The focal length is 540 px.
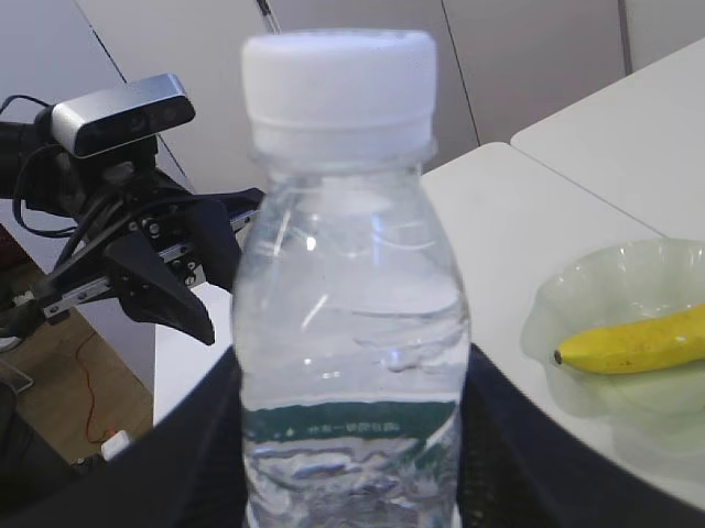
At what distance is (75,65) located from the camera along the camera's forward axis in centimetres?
125.0

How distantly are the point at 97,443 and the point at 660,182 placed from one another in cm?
197.7

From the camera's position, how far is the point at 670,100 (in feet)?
2.657

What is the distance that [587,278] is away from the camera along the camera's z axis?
1.733 ft

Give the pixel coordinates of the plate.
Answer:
(573,298)

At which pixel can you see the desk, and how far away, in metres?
(529, 187), 0.759 metres

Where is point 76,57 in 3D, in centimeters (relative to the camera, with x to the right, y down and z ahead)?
(-63.4, -42.2, 124.5)

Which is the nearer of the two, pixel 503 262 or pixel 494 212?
pixel 503 262

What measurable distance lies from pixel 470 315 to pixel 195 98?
0.943 metres

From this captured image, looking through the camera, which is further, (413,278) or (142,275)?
(142,275)

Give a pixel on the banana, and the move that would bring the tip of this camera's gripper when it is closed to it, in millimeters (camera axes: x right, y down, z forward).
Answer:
[638, 344], offset (241, 61, 340)

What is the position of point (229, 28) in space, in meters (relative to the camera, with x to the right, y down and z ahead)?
(-0.270, -0.466, 1.181)

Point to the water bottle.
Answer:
[350,319]

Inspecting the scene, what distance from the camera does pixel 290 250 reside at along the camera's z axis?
0.287 ft

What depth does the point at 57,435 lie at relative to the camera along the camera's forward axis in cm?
206.7

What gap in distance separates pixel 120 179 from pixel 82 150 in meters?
0.028

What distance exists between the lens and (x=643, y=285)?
0.519 m

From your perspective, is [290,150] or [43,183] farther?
[43,183]

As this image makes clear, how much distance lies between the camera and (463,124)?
58.36 inches

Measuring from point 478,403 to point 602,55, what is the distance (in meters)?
1.602

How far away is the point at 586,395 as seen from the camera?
1.539 feet
